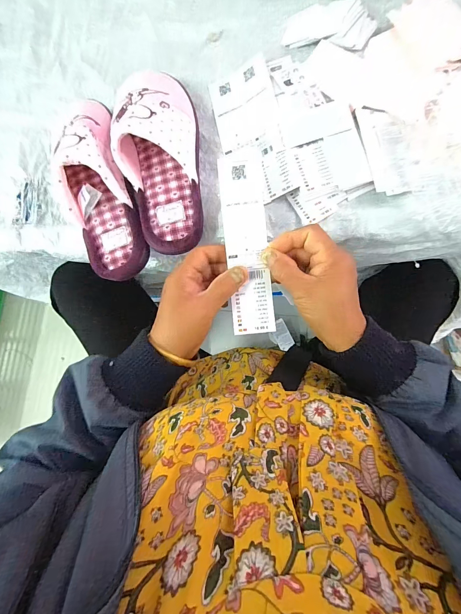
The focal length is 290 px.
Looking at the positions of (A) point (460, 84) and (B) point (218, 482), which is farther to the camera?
(A) point (460, 84)

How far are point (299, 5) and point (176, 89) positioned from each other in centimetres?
20.8

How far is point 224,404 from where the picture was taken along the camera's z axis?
0.253 m

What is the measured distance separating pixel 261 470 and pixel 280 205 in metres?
0.295

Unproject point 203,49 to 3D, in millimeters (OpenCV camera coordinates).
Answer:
(-37, -356, 406)

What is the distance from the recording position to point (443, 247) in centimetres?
37.3

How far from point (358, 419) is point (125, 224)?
337 mm

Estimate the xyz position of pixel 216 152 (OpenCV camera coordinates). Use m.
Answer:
(-0.019, -0.205, 0.390)

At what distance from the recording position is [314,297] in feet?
0.937

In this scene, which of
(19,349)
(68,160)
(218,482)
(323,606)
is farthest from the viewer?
(19,349)

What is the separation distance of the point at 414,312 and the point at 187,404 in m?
0.449

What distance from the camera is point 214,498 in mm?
172

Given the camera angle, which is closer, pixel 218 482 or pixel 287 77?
pixel 218 482

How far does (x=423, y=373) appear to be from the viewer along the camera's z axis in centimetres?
27.4

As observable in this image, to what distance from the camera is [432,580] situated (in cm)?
14.4

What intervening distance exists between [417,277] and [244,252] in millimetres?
363

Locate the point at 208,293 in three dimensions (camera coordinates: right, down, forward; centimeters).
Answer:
(-2.3, -1.4, 29.9)

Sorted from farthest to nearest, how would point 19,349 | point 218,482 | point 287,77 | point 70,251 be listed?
point 19,349
point 70,251
point 287,77
point 218,482

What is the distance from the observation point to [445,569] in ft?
0.490

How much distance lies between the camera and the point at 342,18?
36.2cm

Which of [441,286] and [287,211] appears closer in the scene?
[287,211]

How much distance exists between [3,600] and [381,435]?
0.798 feet

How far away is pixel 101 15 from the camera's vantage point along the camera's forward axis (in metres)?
0.435
